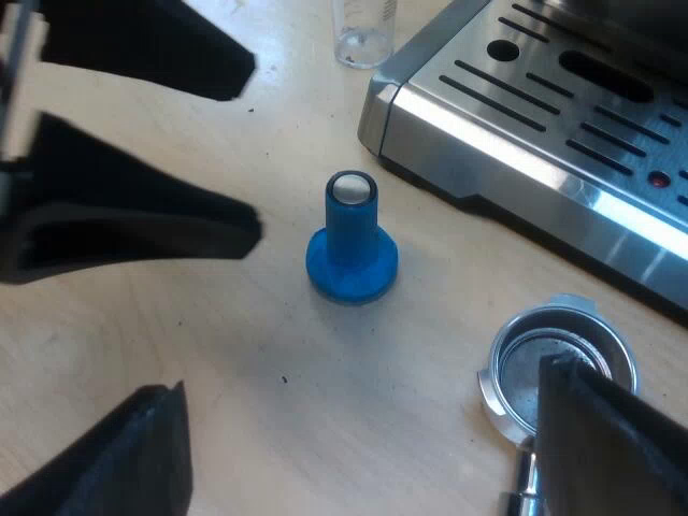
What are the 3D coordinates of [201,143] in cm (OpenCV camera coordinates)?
(-9.6, -8.0, 41.6)

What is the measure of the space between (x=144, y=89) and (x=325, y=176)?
0.468ft

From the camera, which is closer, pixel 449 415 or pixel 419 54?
pixel 449 415

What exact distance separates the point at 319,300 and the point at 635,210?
6.53 inches

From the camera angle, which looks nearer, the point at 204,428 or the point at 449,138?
the point at 204,428

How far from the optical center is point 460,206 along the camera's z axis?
392 mm

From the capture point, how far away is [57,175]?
0.16 metres

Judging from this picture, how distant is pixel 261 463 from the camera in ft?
1.02

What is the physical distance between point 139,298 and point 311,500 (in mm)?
143

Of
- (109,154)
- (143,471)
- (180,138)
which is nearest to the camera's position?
(143,471)

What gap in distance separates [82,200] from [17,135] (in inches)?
11.80

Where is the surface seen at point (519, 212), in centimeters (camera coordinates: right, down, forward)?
(8.9, -3.1, 35.1)

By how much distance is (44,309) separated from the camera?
35.3 cm

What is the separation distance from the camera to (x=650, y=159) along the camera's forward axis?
336mm

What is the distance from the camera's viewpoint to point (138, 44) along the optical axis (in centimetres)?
23.4

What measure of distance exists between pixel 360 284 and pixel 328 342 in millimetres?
35

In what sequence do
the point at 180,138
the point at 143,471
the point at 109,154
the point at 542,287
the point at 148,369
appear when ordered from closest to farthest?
the point at 143,471 → the point at 109,154 → the point at 148,369 → the point at 542,287 → the point at 180,138

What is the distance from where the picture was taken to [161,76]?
24.6 centimetres

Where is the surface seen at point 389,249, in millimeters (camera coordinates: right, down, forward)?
(20, -11, 357)

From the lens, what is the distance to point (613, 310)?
1.163 ft

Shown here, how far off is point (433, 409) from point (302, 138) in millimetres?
194

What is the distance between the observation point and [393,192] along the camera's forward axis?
1.301 feet
